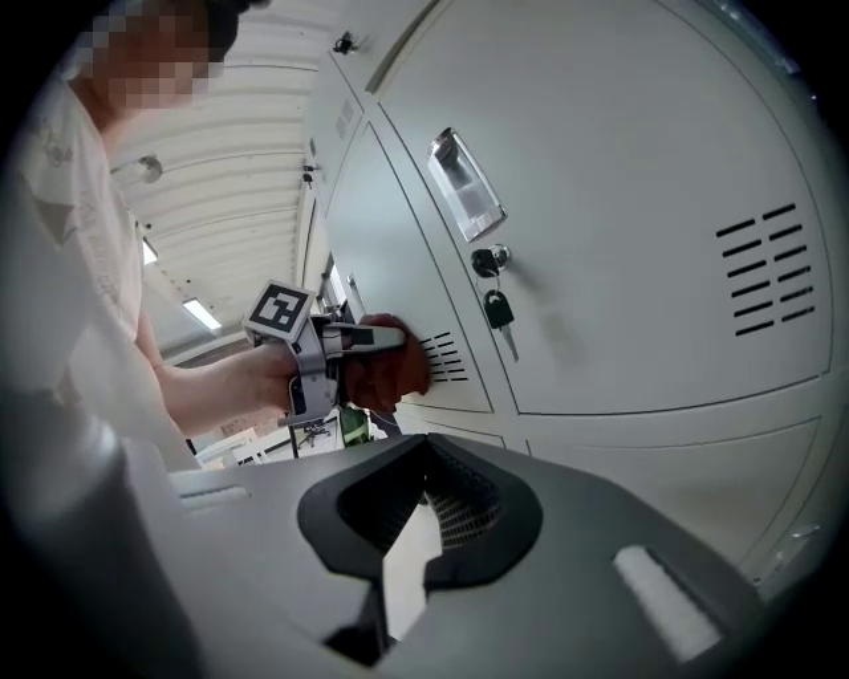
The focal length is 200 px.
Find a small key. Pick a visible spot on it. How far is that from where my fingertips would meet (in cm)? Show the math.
Where the fingertips would meet: at (415, 430), depth ≈ 10.7 cm
Small key: at (496, 308), depth ≈ 12.9 cm
Forward = object depth − fingertip depth = 12.9 − 10.7 = 2.2 cm
Right of the fingertips ≈ 5.3 cm
Down from the fingertips ≈ -7.2 cm
Straight-line distance = √(forward² + right² + down²) = √(2.2² + 5.3² + (-7.2)²) = 9.2 cm
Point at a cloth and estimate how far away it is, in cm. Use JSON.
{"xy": [378, 381], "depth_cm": 24.6}
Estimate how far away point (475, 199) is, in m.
0.142
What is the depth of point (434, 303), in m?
0.218
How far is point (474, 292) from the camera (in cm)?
17.5
